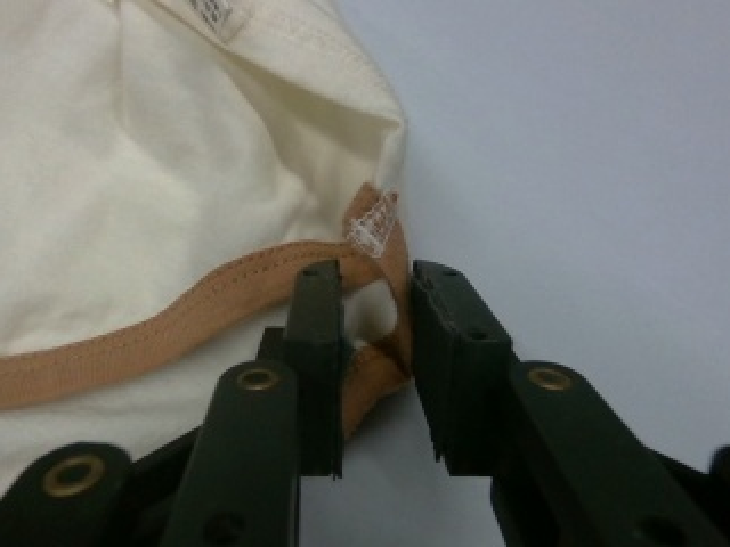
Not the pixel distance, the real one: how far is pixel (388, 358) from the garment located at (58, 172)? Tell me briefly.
Close to 8.4 centimeters.
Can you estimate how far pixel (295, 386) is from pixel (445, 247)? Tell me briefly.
roughly 7.4 centimeters
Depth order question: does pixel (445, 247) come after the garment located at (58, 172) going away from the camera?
yes
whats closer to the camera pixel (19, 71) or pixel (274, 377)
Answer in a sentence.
Pixel (274, 377) is the nearer one.
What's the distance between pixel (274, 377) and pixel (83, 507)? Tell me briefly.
2.7 centimeters or so.
